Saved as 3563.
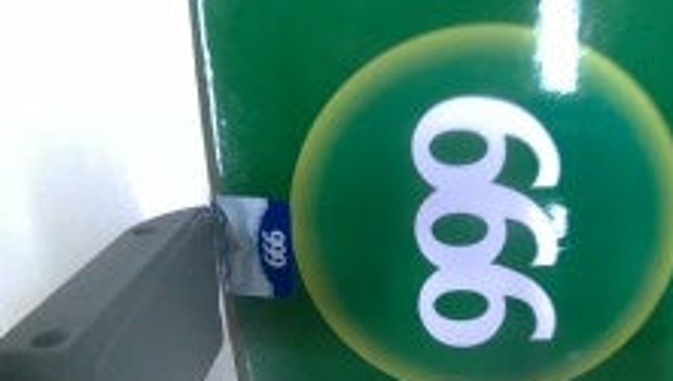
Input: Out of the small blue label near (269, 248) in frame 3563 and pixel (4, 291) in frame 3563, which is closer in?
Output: small blue label near (269, 248) in frame 3563
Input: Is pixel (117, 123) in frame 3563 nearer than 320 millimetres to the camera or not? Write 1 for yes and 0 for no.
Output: 1
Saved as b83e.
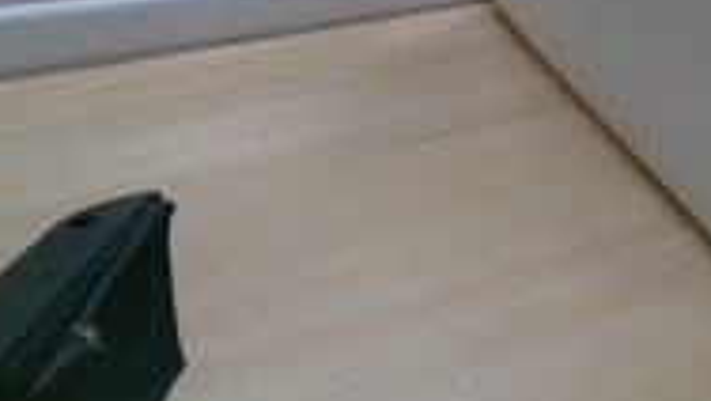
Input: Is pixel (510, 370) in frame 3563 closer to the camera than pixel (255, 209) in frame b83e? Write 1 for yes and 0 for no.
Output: 1
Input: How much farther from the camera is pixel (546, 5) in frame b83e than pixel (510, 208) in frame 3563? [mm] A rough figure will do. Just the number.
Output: 186
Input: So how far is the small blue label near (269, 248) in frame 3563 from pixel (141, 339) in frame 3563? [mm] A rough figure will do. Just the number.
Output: 19
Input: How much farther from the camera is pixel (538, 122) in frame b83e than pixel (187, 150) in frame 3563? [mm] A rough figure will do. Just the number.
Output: 68
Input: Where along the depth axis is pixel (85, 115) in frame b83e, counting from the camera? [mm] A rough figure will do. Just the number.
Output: 220
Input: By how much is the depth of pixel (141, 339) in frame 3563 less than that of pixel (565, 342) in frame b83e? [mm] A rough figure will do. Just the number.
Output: 127
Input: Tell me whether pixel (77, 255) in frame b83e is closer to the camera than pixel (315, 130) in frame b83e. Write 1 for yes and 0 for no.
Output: 1
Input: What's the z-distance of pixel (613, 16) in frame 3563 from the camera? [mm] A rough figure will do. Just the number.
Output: 72
